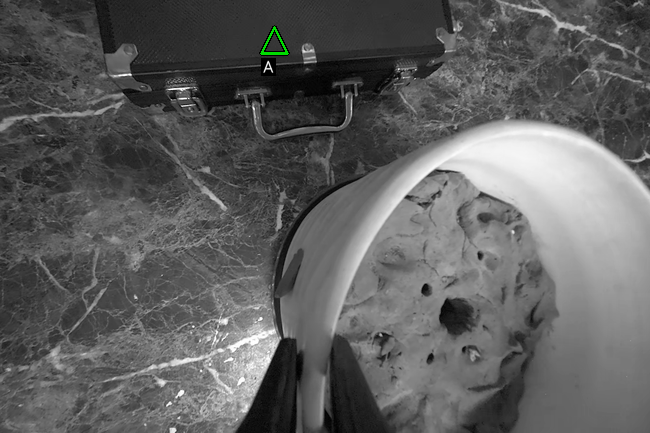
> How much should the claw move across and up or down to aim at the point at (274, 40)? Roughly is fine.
left by 3 cm / up by 11 cm
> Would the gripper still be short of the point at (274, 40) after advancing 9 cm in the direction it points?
yes
